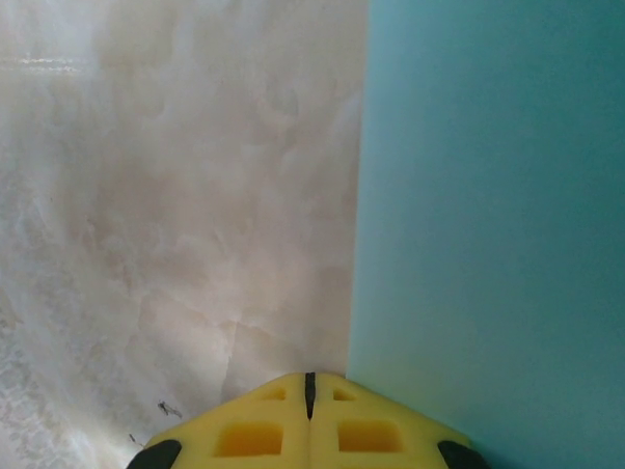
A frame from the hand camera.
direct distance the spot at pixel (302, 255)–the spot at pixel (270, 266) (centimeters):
1.0
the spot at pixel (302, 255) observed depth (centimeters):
8.3
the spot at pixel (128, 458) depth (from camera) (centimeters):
20.1
